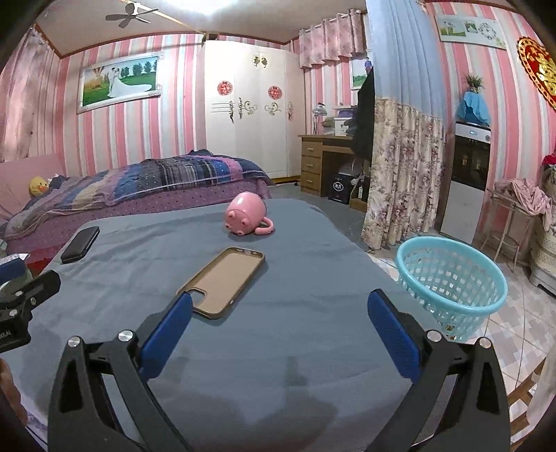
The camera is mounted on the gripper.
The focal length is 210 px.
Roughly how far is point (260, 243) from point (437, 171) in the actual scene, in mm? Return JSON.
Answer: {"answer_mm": 1569}
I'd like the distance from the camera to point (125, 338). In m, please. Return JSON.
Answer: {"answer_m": 0.059}
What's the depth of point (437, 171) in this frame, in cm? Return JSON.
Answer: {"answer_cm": 125.2}
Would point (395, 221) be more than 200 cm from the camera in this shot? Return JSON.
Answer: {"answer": false}
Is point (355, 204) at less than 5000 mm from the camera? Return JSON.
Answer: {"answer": true}
